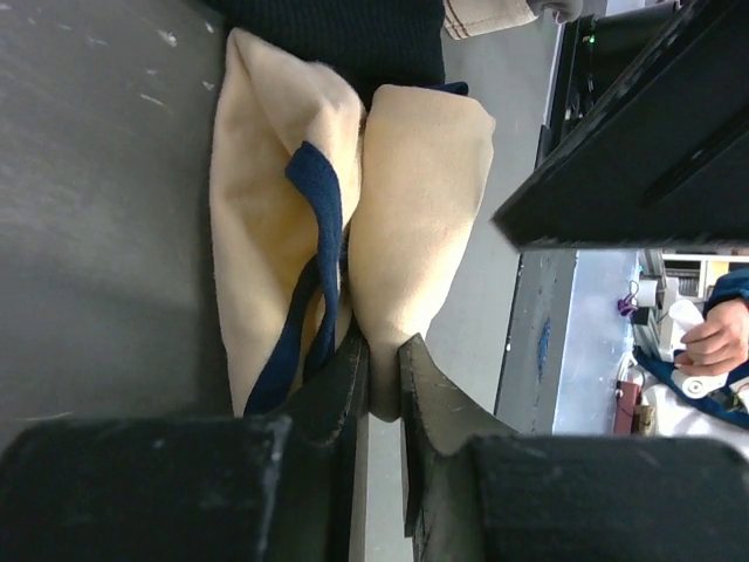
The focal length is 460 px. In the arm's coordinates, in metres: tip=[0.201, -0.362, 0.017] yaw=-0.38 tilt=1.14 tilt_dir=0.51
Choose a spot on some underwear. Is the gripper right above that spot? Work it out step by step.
Underwear: pixel (410, 199)
Spot straight below the gripper: (360, 337)
Gap right in the image ≈ -0.019 m, after correcting for the viewing angle (in raw pixels, the point is right of the landing spot)
Gap up in the image ≈ 0.042 m
Image right, in the arm's axes = (cos(yaw), sin(yaw)) = (cos(-0.38), sin(-0.38)) = (0.929, -0.371)
Image up, in the arm's axes = (-sin(yaw), cos(yaw)) = (0.371, 0.929)
Move = gap right × image right + gap up × image up = -0.019 × (0.929, -0.371) + 0.042 × (0.371, 0.929) = (-0.002, 0.046) m
Goal = tip + move = (0.201, -0.362) + (-0.002, 0.046) = (0.199, -0.316) m
Length of the move = √((-0.002)² + 0.046²) = 0.046 m
Lined up (within 0.02 m)? 0.046 ≥ 0.02, so no
